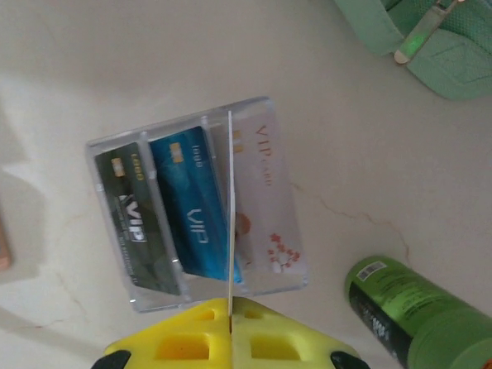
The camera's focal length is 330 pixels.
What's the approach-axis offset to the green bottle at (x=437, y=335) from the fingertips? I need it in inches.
1.5

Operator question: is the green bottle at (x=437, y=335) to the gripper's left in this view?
No.

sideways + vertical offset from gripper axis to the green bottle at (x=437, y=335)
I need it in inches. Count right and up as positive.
3.9, -2.1

